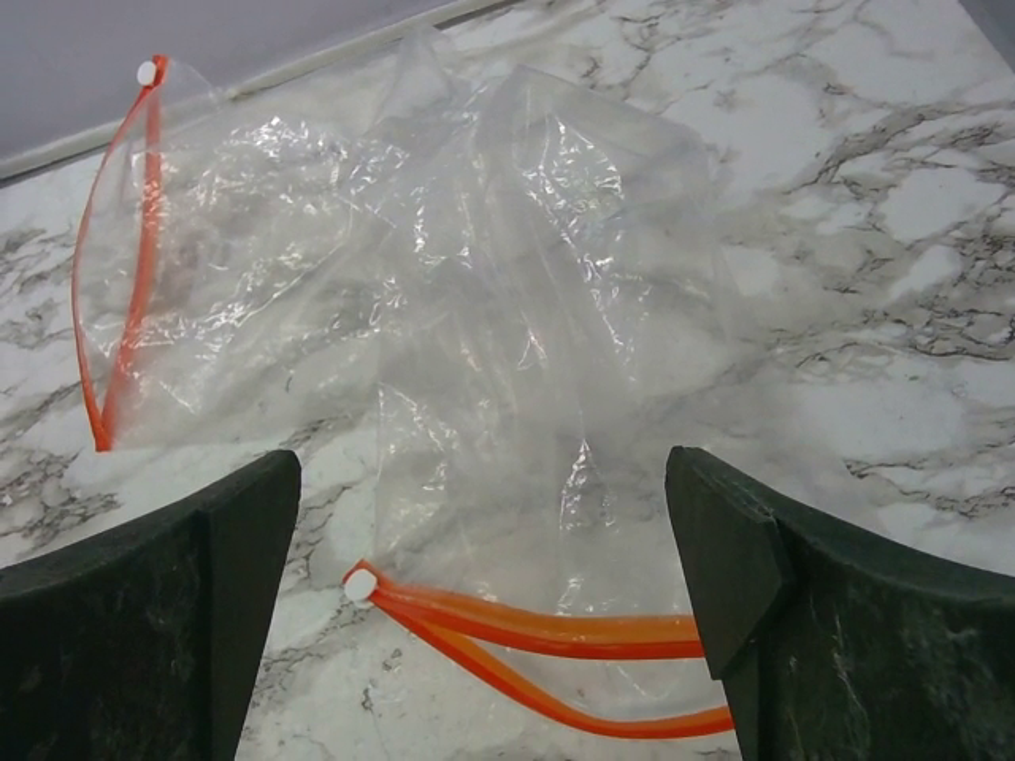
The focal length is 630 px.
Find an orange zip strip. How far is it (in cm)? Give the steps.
Pixel: (100, 416)
Edges: (88, 417), (143, 87)
Span in pixels = √((143 − 88)² + (417 − 87)²) = 335 px
Actual span ≈ 21.7 cm
Depth = focal length × actual span ÷ span in pixels = 630 × 21.7 ÷ 335 = 40.8 cm
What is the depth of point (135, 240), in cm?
46.8
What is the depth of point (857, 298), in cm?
30.8
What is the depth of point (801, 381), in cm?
29.9
